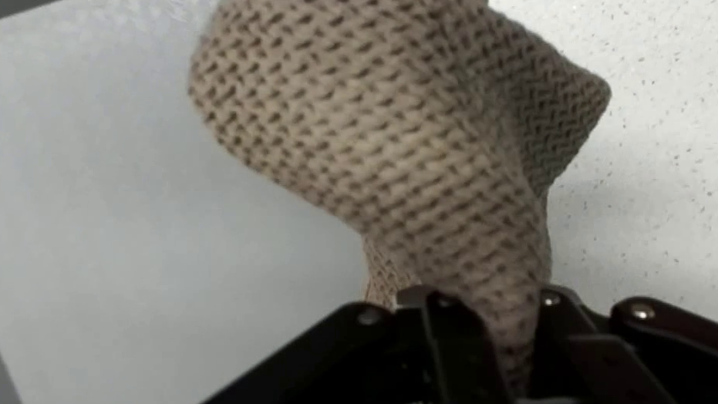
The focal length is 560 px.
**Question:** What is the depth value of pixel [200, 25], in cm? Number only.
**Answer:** 34

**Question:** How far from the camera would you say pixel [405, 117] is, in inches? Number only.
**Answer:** 4

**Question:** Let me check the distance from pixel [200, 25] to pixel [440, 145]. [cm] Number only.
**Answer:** 27

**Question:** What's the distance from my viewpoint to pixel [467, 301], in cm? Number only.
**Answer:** 12

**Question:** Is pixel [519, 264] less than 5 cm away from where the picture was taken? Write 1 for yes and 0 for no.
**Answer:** 0

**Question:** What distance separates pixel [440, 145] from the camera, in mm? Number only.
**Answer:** 115

